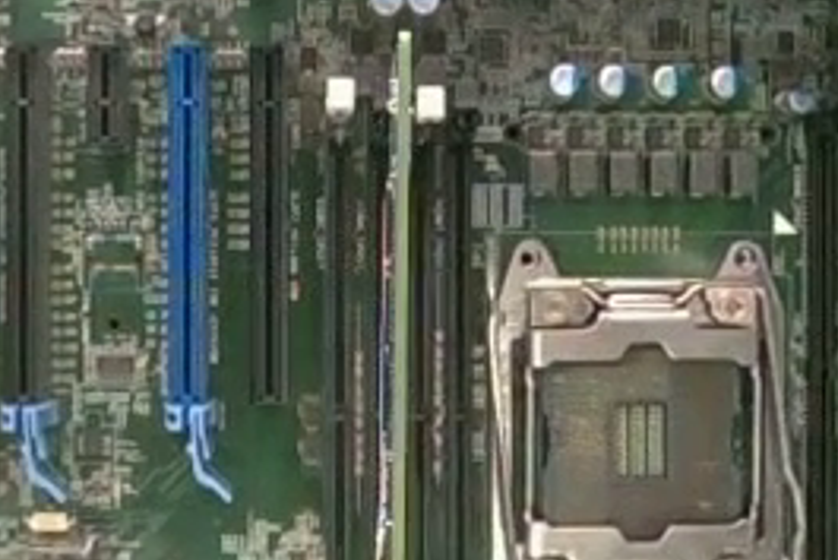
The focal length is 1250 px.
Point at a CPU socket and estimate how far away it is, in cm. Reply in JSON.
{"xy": [637, 387], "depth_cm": 32.2}
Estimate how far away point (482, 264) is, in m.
0.324
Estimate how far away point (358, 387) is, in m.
0.322
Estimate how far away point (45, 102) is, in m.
0.320
